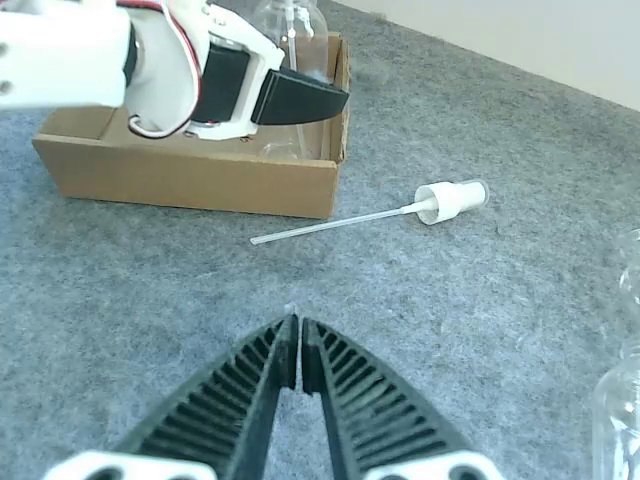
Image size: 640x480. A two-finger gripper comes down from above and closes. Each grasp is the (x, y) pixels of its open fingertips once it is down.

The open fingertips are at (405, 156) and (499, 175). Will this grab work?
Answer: No

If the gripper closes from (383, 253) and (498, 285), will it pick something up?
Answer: No

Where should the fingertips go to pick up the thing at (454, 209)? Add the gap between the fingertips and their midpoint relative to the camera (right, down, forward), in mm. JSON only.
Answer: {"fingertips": [[411, 177], [459, 246]], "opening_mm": 58, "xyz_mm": [60, -18, 266]}

